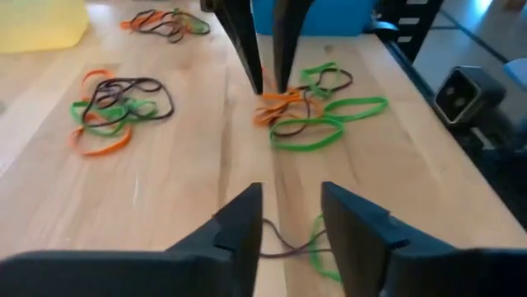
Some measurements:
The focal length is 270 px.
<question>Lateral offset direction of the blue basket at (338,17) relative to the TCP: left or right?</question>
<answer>Right!</answer>
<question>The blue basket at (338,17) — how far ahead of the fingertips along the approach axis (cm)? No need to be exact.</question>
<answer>Roughly 34 centimetres.</answer>
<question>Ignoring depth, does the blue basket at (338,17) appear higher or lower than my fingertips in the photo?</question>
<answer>In the photo, the blue basket at (338,17) appears higher than the fingertips.</answer>
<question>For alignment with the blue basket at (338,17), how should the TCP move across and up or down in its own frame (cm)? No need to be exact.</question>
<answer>To line the gripper up with the blue basket at (338,17) in its own frame, it should move 10 centimetres right and 11 centimetres up.</answer>
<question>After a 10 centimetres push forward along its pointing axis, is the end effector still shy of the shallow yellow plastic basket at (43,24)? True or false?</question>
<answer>True</answer>
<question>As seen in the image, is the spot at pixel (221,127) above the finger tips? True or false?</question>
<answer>True.</answer>
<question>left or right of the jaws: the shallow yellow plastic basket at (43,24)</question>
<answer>Left, no doubt.</answer>
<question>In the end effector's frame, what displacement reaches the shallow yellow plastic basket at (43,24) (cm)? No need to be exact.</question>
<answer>You'd move 31 centimetres left, 9 centimetres up and 29 centimetres forward.</answer>
